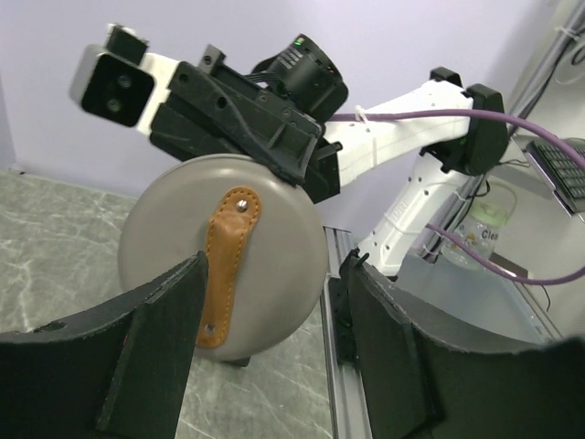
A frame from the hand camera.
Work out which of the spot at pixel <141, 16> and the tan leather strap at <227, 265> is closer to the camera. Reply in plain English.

The closer one is the tan leather strap at <227, 265>.

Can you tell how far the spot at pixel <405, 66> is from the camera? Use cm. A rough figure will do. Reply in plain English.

I'd estimate 70 cm.

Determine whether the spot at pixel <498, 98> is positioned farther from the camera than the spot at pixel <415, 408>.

yes

